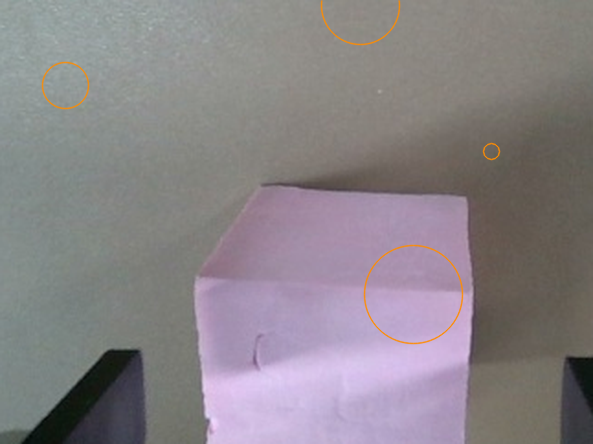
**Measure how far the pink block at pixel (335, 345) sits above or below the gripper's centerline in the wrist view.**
Up 1.2 centimetres.

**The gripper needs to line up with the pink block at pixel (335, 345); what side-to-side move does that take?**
Left 0.4 centimetres.

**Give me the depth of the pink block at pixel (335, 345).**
16.0 centimetres.

